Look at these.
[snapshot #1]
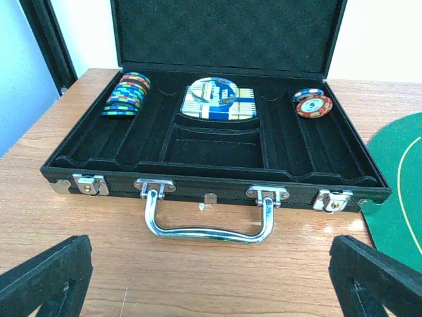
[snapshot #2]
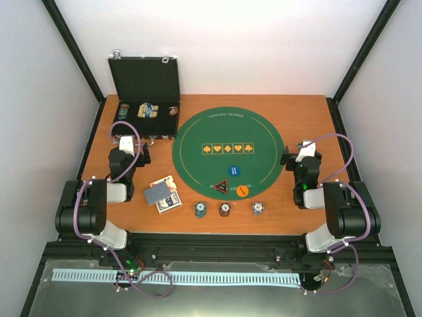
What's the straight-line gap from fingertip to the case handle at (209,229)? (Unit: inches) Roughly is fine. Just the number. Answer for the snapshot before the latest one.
4
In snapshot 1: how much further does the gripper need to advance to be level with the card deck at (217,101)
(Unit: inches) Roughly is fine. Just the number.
10
